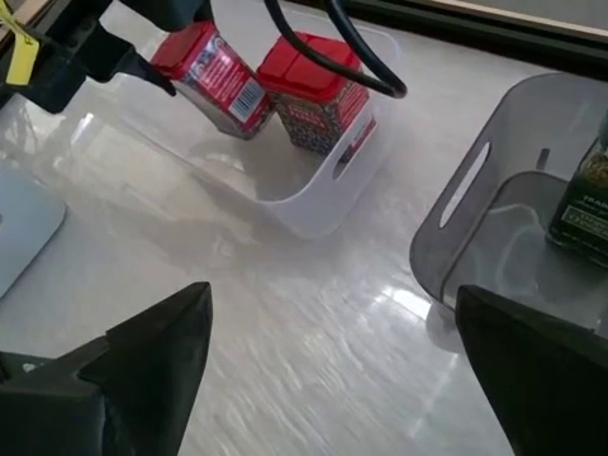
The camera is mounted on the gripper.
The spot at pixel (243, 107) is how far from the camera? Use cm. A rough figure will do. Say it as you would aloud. thirty-one centimetres
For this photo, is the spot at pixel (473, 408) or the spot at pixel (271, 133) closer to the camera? the spot at pixel (473, 408)
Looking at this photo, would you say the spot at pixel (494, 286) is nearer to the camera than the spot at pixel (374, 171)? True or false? true
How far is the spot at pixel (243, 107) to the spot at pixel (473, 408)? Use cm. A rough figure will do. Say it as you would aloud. twenty-six centimetres
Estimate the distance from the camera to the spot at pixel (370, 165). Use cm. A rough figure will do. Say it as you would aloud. thirty-three centimetres
